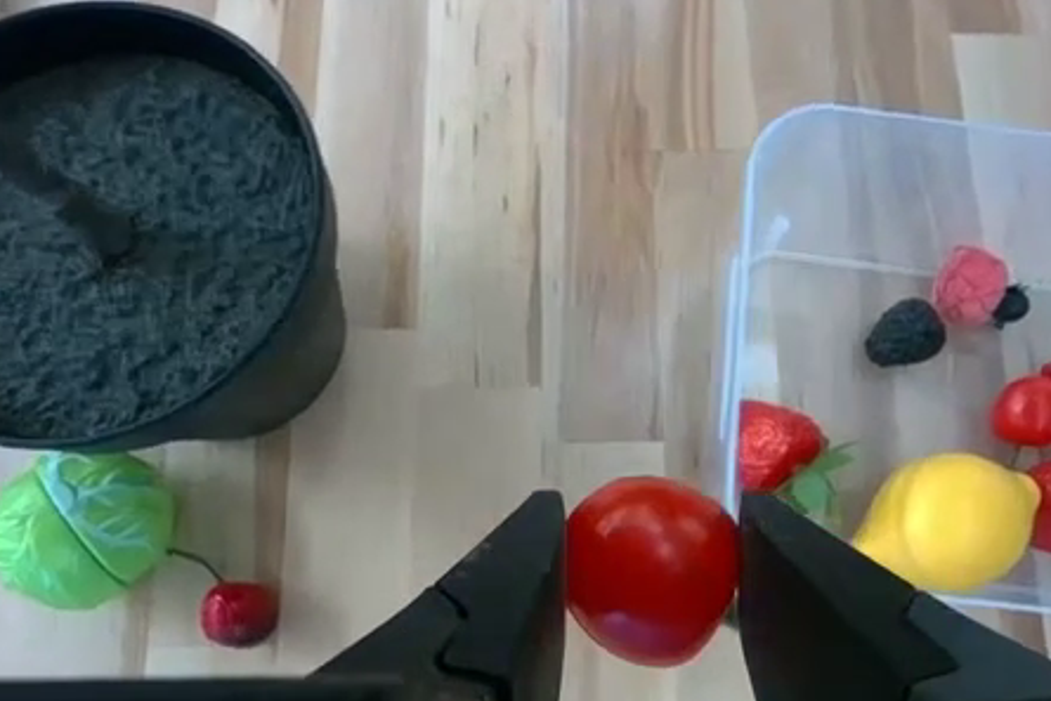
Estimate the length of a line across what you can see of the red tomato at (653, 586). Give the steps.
Real size ≈ 2.4 cm
Endpoints: (653, 477), (653, 664)
Size in pixels = 664 − 477 = 187 px
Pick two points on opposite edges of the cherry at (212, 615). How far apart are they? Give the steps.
Real size ≈ 1.8 cm
Endpoints: (204, 636), (226, 581)
Size in pixels = √((226 − 204)² + (636 − 581)²) = 59 px
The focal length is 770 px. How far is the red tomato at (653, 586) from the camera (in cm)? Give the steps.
Distance = focal length × real size / size in pixels = 770 × 2.4 / 187 = 9.9 cm
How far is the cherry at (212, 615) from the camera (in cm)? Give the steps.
Distance = focal length × real size / size in pixels = 770 × 1.8 / 59 = 23.5 cm
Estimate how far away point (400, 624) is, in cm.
6.7
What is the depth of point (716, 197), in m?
0.29
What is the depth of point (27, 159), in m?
0.16
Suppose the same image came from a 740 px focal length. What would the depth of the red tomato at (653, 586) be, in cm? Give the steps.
Distance = focal length × real size / size in pixels = 740 × 2.4 / 187 = 9.5 cm
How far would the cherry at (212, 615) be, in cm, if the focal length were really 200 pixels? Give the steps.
Distance = focal length × real size / size in pixels = 200 × 1.8 / 59 = 6.1 cm
